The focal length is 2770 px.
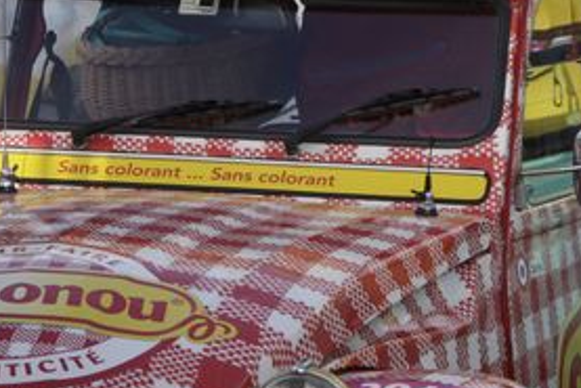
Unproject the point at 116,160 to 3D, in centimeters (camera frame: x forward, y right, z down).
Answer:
(568, -36, -7)

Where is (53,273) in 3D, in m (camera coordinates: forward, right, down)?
(4.73, -0.40, 0.14)

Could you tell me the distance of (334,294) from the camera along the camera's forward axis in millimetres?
4779

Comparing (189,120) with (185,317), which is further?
(189,120)

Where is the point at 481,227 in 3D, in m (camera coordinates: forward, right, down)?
(5.36, 0.37, 0.07)

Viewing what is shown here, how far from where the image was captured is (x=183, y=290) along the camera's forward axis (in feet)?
15.5

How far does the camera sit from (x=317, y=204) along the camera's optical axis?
553 cm

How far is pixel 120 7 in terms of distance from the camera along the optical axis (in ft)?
19.2

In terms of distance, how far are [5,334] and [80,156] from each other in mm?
1243

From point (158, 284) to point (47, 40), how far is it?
4.15ft

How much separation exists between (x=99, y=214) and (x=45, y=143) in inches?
21.7

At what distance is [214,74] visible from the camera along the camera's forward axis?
18.9 ft

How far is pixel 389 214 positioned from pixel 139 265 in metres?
0.76

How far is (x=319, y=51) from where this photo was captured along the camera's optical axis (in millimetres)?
5689

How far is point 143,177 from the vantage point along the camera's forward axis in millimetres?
5661

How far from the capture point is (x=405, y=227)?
17.3 ft

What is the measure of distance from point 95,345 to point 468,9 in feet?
4.87

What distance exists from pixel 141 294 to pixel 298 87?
1136 millimetres

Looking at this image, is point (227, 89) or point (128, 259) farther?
point (227, 89)

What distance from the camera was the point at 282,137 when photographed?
18.5 ft
